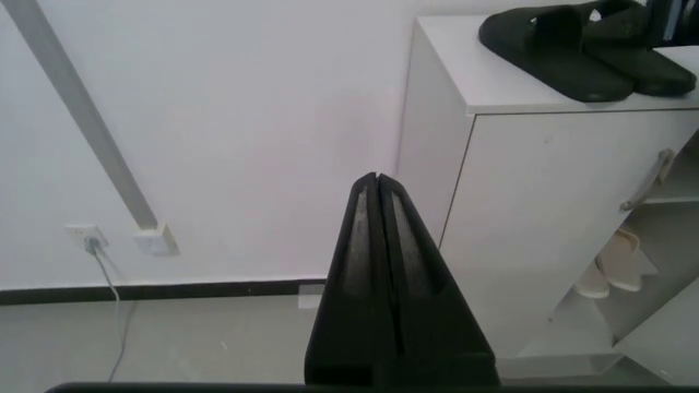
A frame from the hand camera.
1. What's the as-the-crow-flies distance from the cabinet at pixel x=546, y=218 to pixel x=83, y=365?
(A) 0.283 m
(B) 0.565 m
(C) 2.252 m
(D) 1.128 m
(D) 1.128 m
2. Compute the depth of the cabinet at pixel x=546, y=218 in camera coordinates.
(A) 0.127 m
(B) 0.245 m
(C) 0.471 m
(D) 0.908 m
(C) 0.471 m
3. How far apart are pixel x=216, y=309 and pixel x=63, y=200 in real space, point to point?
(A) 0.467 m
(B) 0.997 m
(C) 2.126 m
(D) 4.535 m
(A) 0.467 m
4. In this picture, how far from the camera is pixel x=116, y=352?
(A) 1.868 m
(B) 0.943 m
(B) 0.943 m
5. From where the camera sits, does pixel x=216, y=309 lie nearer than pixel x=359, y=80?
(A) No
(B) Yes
(A) No
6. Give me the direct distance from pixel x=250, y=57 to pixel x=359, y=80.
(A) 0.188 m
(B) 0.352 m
(A) 0.188 m
